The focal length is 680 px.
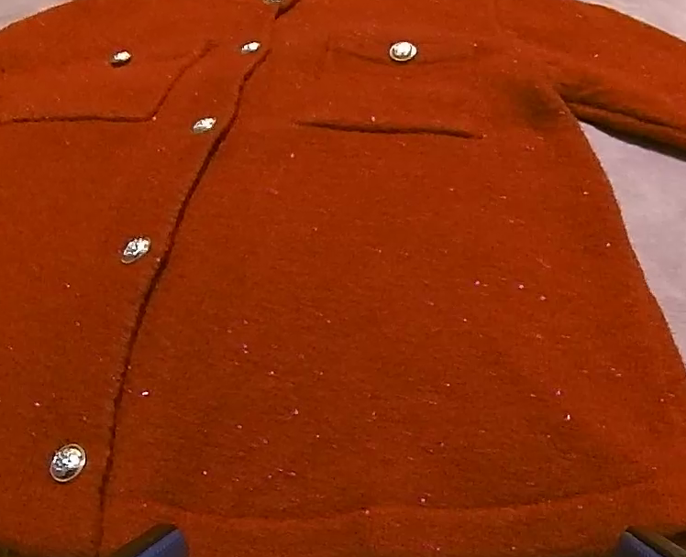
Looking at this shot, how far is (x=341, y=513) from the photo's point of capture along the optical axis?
255 millimetres

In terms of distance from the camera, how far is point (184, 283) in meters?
0.334

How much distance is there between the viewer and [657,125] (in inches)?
16.97

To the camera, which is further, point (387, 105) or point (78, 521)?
point (387, 105)

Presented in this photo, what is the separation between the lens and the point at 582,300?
324mm

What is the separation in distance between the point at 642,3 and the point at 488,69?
274 millimetres

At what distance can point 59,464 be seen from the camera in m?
0.268

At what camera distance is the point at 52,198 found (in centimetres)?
38.7

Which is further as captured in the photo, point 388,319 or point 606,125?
point 606,125

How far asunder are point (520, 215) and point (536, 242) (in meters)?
0.022

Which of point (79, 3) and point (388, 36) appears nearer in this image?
point (388, 36)

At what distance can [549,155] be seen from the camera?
408 mm

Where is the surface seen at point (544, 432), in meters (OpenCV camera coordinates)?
(0.084, 0.064, 0.271)

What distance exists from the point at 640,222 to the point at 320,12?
323mm

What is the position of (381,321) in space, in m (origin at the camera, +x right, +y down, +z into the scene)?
(0.018, 0.020, 0.316)

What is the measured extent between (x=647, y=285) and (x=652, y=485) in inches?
4.81

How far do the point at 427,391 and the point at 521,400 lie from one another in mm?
41

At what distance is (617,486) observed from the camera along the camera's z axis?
25.2 centimetres

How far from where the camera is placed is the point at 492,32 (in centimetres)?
50.4

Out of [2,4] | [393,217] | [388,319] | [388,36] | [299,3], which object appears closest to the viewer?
[388,319]

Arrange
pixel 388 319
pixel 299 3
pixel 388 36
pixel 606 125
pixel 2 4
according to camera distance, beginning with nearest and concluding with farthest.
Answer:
pixel 388 319 < pixel 606 125 < pixel 388 36 < pixel 299 3 < pixel 2 4

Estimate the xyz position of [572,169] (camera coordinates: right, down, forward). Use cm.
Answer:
(13.8, -6.9, 39.7)

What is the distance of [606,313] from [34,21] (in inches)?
22.97
